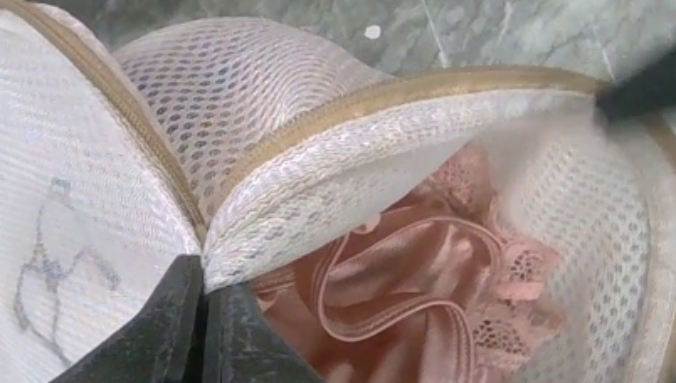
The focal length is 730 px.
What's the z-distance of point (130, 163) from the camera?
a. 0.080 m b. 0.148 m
b
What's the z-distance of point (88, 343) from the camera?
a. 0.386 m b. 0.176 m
b
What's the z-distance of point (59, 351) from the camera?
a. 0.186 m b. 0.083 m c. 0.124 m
a
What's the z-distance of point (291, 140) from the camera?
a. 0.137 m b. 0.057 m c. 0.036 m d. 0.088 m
a
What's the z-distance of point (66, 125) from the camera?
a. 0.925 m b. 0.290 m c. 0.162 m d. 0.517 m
c
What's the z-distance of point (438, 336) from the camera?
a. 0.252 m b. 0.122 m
a
